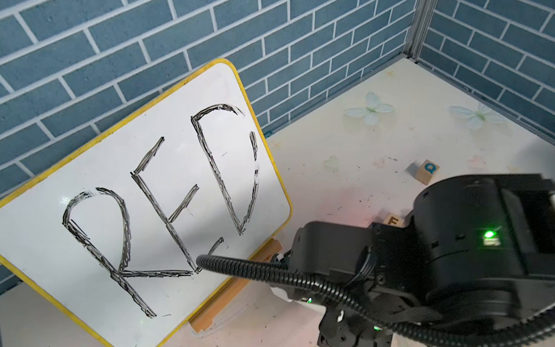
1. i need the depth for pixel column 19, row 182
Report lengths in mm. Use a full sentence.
The estimated depth of pixel column 19, row 182 from the camera is 453 mm.
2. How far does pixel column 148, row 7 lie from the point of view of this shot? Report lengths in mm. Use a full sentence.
The image puts pixel column 148, row 7 at a depth of 439 mm.
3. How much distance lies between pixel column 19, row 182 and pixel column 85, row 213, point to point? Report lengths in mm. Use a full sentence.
The estimated distance from pixel column 85, row 213 to pixel column 19, row 182 is 226 mm.
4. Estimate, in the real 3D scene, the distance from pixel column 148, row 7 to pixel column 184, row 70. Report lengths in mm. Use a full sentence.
Pixel column 148, row 7 and pixel column 184, row 70 sit about 105 mm from each other.
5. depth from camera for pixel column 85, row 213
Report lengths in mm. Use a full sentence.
The scene depth at pixel column 85, row 213 is 332 mm.
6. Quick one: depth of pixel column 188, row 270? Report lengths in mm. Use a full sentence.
The camera is separated from pixel column 188, row 270 by 430 mm.
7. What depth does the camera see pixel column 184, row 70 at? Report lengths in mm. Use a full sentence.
Pixel column 184, row 70 sits 526 mm from the camera.
